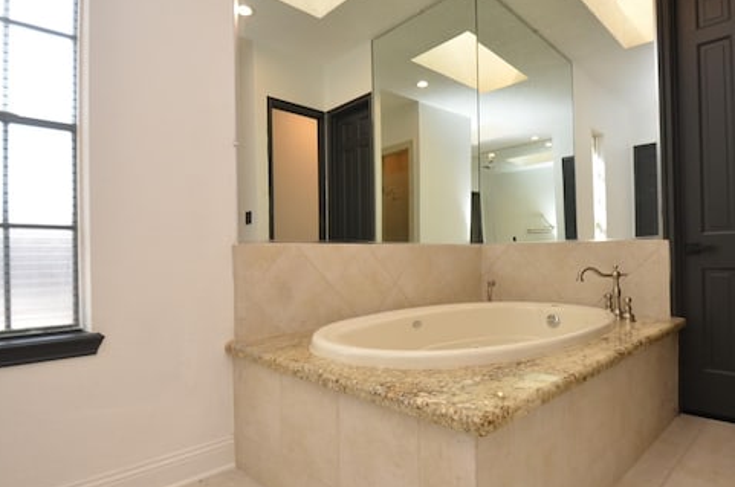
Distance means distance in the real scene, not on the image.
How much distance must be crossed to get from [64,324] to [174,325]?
35cm

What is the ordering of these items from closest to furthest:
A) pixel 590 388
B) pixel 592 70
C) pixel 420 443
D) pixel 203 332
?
pixel 420 443 < pixel 590 388 < pixel 203 332 < pixel 592 70

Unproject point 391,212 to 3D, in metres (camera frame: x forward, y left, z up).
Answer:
(2.65, -0.15, 0.18)

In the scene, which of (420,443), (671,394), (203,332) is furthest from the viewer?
(671,394)

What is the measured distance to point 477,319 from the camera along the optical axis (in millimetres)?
2548

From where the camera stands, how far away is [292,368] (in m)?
1.43

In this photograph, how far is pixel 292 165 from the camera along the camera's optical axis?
84.5 inches

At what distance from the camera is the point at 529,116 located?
292 centimetres

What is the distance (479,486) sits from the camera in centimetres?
96

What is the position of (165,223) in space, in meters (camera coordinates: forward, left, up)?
(1.70, 0.77, 0.07)

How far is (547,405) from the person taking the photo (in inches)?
47.1

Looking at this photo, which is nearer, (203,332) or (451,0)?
(203,332)

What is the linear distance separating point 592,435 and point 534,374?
0.43 meters

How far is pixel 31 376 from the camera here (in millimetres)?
1409

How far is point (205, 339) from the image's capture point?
177 centimetres

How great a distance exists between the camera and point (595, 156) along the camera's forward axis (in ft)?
8.65

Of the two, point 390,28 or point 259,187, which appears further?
point 390,28

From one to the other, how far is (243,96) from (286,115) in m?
0.23

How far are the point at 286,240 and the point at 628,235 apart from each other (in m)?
1.87

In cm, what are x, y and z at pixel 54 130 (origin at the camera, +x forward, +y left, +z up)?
(155, 107, 38)

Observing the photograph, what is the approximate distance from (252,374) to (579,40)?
2.68 metres

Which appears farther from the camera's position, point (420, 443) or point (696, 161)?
point (696, 161)

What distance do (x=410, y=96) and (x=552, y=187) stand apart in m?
1.08
